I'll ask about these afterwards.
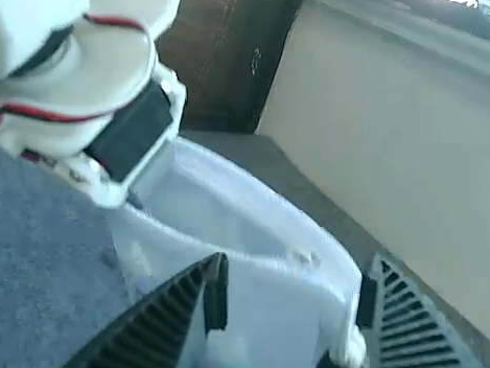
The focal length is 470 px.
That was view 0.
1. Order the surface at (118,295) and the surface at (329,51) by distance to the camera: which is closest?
The surface at (118,295).
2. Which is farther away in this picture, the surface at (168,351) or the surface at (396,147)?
The surface at (396,147).
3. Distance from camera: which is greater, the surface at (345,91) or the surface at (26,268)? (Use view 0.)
The surface at (345,91).
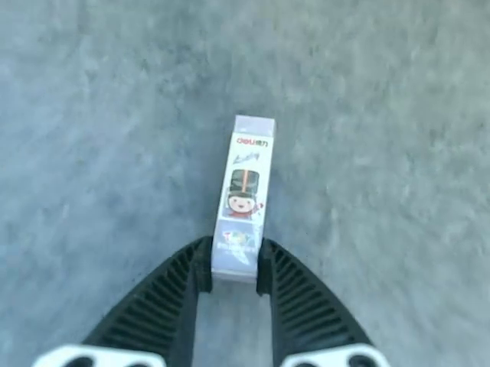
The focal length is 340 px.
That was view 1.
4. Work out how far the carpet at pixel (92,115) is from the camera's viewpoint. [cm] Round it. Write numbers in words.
Fourteen centimetres.
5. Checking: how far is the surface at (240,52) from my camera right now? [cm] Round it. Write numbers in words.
Sixteen centimetres.
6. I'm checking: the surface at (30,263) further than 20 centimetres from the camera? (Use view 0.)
Yes.
